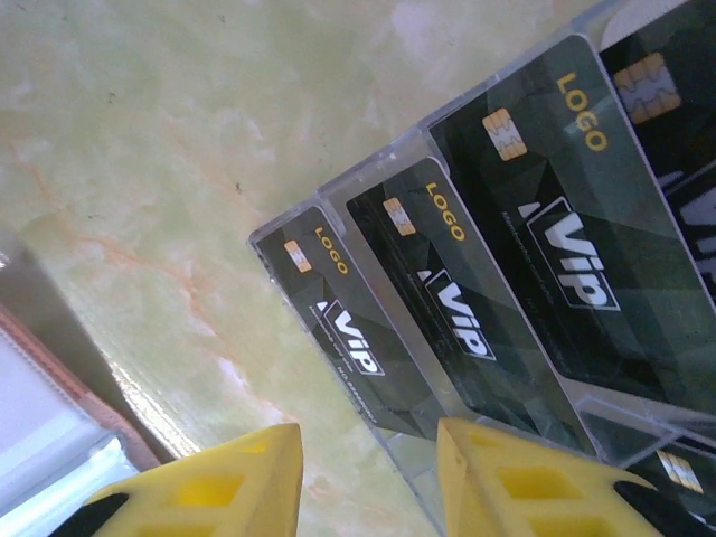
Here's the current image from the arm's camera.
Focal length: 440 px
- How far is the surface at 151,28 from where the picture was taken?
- 15.2 cm
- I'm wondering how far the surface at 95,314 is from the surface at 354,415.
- 10.6 cm
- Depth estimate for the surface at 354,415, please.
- 17.7 cm
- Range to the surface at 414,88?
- 16.6 cm
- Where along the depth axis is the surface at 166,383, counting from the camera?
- 16.6 cm
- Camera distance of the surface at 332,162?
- 16.5 cm
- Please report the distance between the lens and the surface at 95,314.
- 16.0 cm
